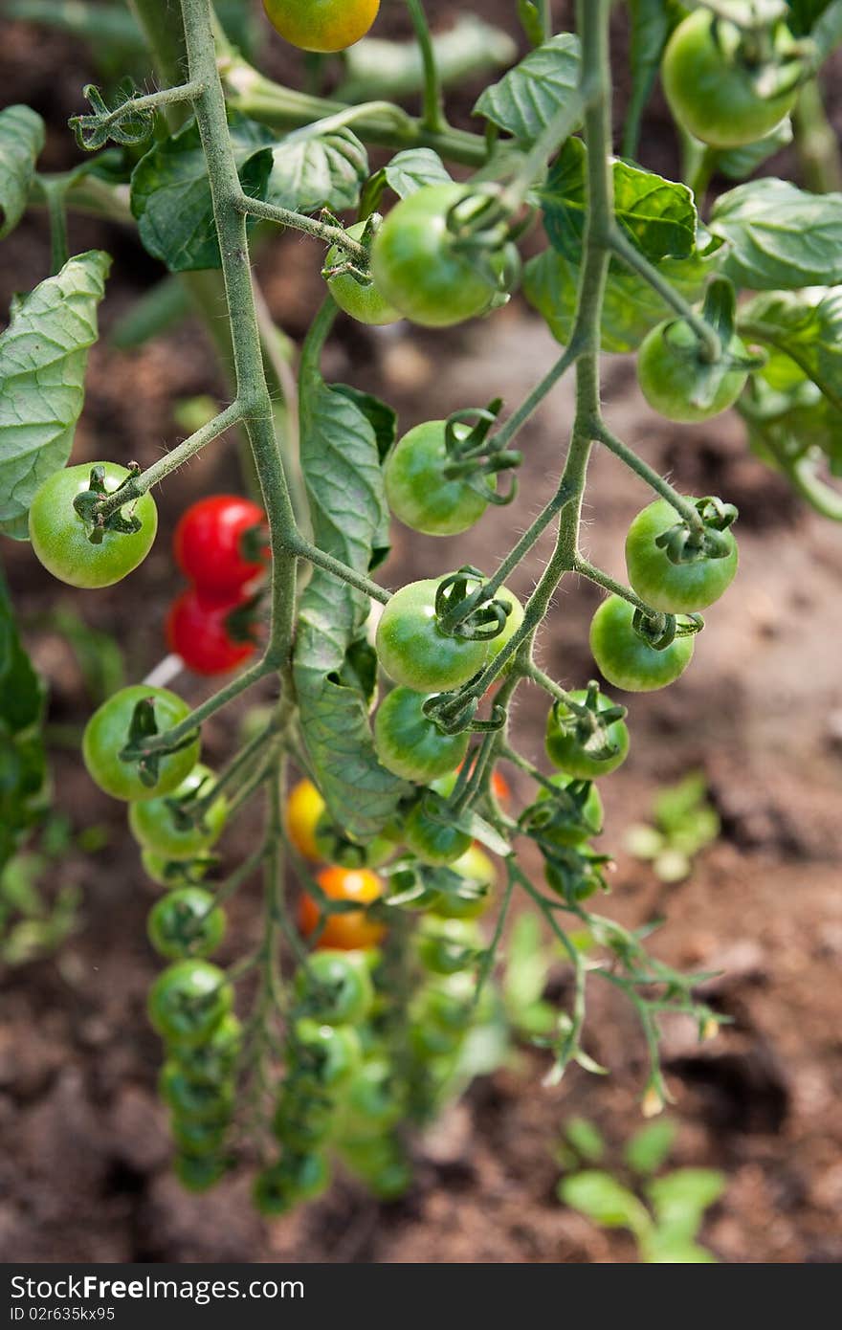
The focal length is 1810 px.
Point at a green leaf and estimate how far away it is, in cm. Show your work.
Location: (342, 608)
Endpoints: (314, 372), (354, 835)
Apparent span = √((354 − 314)² + (835 − 372)²) = 465 px
Actual span ≈ 9.5 cm
Depth = focal length × actual span ÷ apparent span = 1810 × 9.5 ÷ 465 = 37.0 cm
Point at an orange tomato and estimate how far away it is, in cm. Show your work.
Location: (348, 921)
Endpoints: (338, 948), (351, 869)
Apparent span = √((351 − 338)² + (948 − 869)²) = 80 px
Actual span ≈ 2.4 cm
Depth = focal length × actual span ÷ apparent span = 1810 × 2.4 ÷ 80 = 54.3 cm
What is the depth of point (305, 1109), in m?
0.49
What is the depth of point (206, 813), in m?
0.41
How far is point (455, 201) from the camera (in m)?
0.28
